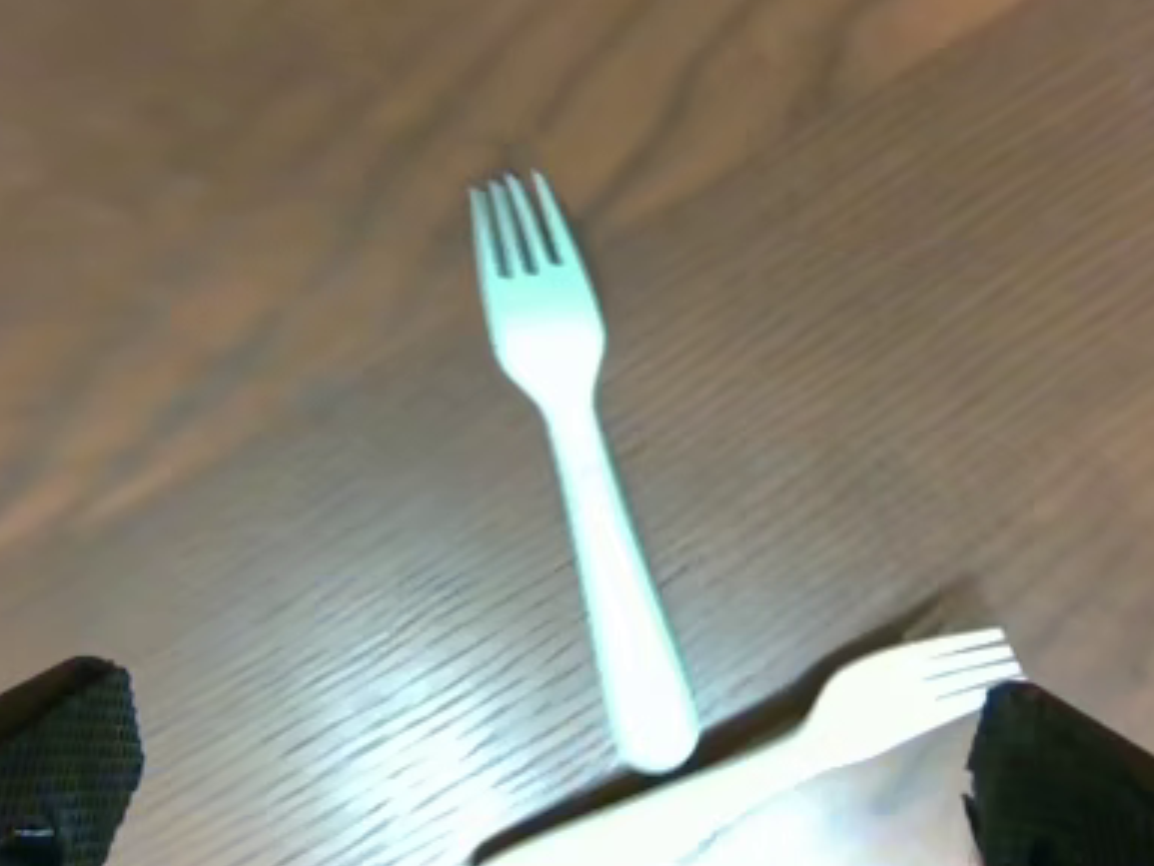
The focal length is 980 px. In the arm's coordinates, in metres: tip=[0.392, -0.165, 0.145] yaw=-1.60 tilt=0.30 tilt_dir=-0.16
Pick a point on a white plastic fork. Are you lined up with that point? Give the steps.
White plastic fork: at (538, 295)
Going straight down, the gripper lands at: (525, 448)
Offset right in the image ~ 0.003 m
Offset up in the image ~ 0.039 m
Image right, in the arm's axes = (cos(yaw), sin(yaw)) = (cos(-1.60), sin(-1.60)) = (-0.029, -1.000)
Image up, in the arm's axes = (-sin(yaw), cos(yaw)) = (1.000, -0.029)
Move = offset right * image right + offset up * image up = 0.003 * (-0.029, -1.000) + 0.039 * (1.000, -0.029) = (0.039, -0.004) m
New position = tip + move = (0.392, -0.165) + (0.039, -0.004) = (0.431, -0.169) m
Distance to move = sqrt(0.039**2 + (-0.004)**2) = 0.039 m
Lined up (within 0.02 m)? 0.039 >= 0.02, so no
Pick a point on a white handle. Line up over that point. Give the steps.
White handle: at (645, 681)
Going straight down, the gripper lands at: (525, 448)
Offset right in the image ~ 0.031 m
Offset up in the image ~ -0.061 m
Image right, in the arm's axes = (cos(yaw), sin(yaw)) = (cos(-1.60), sin(-1.60)) = (-0.029, -1.000)
Image up, in the arm's axes = (-sin(yaw), cos(yaw)) = (1.000, -0.029)
Move = offset right * image right + offset up * image up = 0.031 * (-0.029, -1.000) + (-0.061) * (1.000, -0.029) = (-0.062, -0.029) m
New position = tip + move = (0.392, -0.165) + (-0.062, -0.029) = (0.330, -0.194) m
Distance to move = sqrt((-0.062)**2 + (-0.029)**2) = 0.068 m
Lined up before the move (within 0.02 m)? 0.068 >= 0.02, so no
